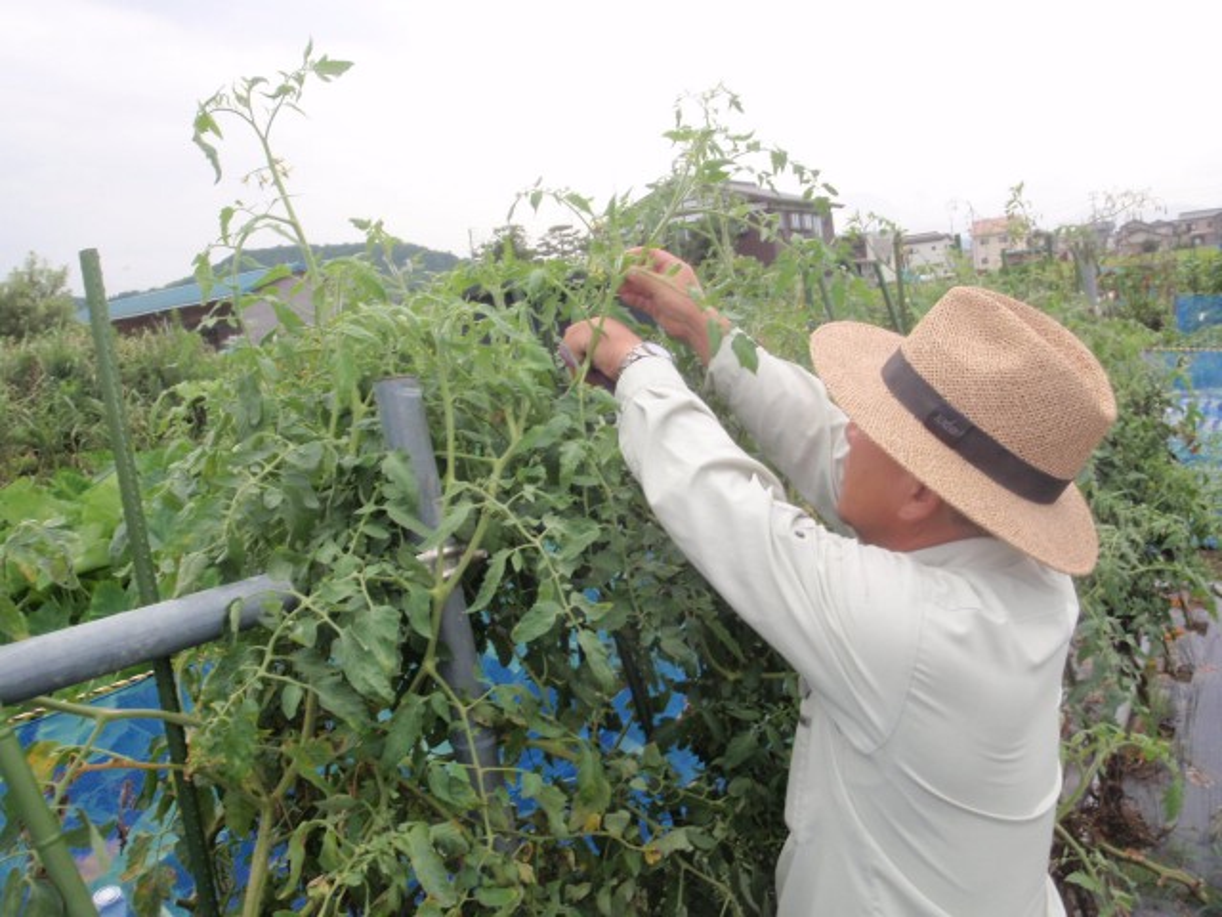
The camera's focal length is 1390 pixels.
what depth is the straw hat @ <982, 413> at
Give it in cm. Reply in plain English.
From the viewpoint of this photo, the straw hat @ <982, 413> is 135.6 cm away.

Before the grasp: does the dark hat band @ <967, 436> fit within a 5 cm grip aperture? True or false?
True

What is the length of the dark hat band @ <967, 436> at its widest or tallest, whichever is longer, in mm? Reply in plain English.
The real-world length of the dark hat band @ <967, 436> comes to approximately 215 mm.

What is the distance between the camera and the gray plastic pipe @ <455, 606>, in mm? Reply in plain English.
The gray plastic pipe @ <455, 606> lies at roughly 1292 mm from the camera.

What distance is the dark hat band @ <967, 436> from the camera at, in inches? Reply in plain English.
From where the picture was taken, the dark hat band @ <967, 436> is about 53.6 in away.

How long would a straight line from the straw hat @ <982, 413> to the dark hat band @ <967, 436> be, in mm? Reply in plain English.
A straight line from the straw hat @ <982, 413> to the dark hat band @ <967, 436> would be 27 mm long.

